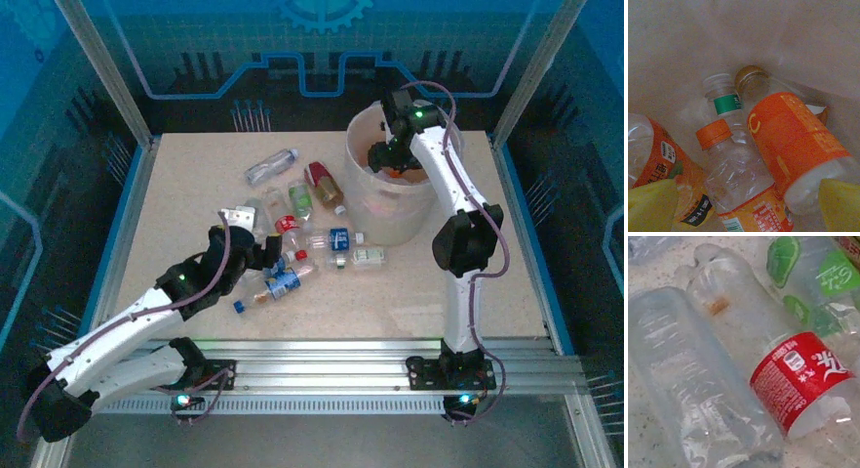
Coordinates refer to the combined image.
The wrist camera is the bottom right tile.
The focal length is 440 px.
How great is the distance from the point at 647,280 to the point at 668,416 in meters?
0.202

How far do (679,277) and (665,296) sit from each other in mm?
94

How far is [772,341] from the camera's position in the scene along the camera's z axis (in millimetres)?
300

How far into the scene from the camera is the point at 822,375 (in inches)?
11.00

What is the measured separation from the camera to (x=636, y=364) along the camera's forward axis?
0.868ft

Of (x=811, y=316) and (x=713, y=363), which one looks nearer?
(x=713, y=363)

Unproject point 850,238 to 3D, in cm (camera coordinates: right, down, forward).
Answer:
(9.4, -9.9, 37.8)

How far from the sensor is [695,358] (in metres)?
0.256

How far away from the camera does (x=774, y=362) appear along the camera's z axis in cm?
29.0

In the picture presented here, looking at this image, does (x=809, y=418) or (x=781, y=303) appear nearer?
(x=809, y=418)

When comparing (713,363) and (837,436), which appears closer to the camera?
(713,363)

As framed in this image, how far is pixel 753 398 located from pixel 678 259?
22.2 centimetres

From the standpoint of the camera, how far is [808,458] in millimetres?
313

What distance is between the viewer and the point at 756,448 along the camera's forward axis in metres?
0.231

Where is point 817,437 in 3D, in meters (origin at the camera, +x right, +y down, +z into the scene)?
(0.048, 0.056, 0.283)

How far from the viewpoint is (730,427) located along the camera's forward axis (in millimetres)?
233

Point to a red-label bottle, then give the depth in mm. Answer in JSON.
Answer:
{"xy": [801, 382], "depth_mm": 279}

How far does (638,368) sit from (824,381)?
11.6 centimetres
